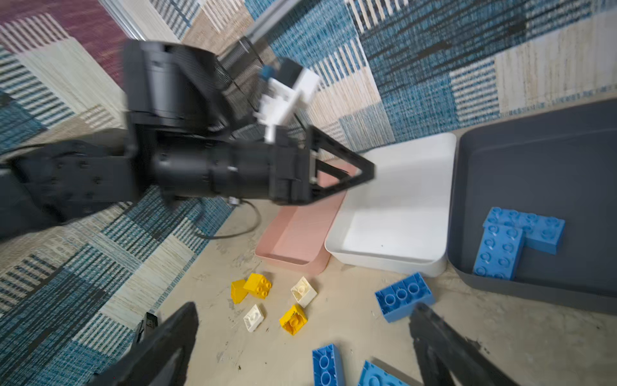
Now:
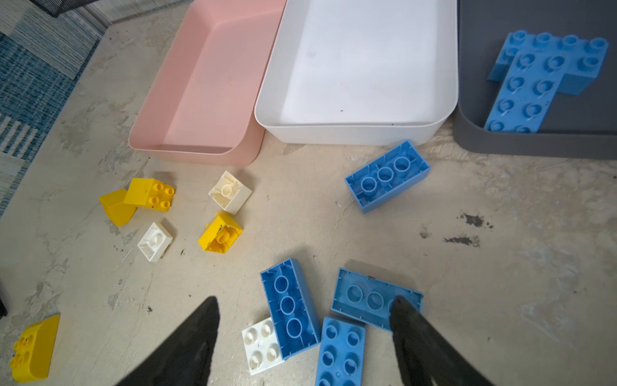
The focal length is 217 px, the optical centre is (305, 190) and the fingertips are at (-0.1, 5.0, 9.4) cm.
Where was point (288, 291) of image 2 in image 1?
[327, 368]
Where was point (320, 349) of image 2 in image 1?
out of view
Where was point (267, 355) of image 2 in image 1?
out of view
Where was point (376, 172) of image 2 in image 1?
[396, 292]
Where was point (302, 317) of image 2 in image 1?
out of view
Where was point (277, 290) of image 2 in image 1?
[320, 366]
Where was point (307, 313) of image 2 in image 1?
out of view
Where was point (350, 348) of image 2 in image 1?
out of view
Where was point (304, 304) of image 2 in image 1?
[336, 380]
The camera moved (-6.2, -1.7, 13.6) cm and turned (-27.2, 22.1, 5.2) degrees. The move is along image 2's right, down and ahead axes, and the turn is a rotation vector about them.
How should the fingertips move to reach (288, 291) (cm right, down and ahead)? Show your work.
In image 1: (327, 368)
Lens distortion: small, but non-square pixels can throw off triangulation
Depth by eye ≈ 18.4 cm
Right of the camera ≈ -1.5 cm
Down from the camera ≈ 8.0 cm
Offset = (right, down, depth) - fingertips = (-1.5, 8.0, 18.4) - (-0.1, 5.0, 9.4) = (-1.4, 3.0, 9.0) cm
Is that point where the fingertips would close? no
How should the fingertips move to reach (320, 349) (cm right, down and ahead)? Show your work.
In image 1: out of view, so can't triangulate
Depth by eye ≈ 16.4 cm
Right of the camera ≈ 1.2 cm
Down from the camera ≈ 11.2 cm
Offset = (right, down, depth) - fingertips = (1.2, 11.2, 16.4) - (-0.1, 5.0, 9.4) = (1.3, 6.2, 7.0) cm
Is that point where the fingertips would close? no
